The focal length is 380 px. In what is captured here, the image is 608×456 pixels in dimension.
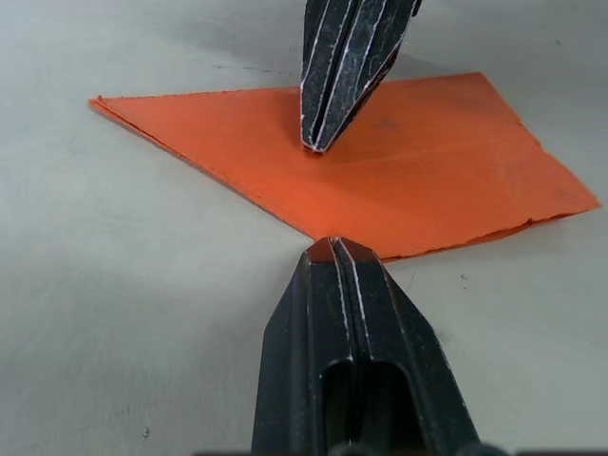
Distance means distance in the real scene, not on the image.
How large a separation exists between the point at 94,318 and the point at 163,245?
0.024 meters

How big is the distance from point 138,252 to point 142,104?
0.055 meters

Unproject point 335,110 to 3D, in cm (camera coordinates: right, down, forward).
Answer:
(0.9, -3.4, 10.8)

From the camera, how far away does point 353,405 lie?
6.1 cm

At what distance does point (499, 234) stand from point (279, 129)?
77mm

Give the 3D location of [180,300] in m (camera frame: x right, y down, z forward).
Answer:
(-0.031, 0.018, 0.092)

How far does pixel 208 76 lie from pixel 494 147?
0.347 ft

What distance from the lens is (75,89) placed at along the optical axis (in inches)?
5.01

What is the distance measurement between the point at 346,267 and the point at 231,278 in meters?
0.036

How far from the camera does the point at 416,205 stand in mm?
113

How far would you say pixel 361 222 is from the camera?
0.354 feet

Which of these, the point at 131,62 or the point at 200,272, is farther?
the point at 131,62

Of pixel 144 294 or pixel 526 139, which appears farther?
pixel 526 139

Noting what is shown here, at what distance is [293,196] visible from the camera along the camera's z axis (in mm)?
110

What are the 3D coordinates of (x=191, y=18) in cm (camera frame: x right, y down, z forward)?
(-4.9, -9.1, 16.1)

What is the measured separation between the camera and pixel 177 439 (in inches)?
3.04

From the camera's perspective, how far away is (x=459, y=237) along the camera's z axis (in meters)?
0.109

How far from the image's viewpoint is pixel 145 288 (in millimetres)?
93

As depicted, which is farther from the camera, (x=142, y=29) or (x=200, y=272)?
(x=142, y=29)

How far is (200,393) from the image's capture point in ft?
0.270
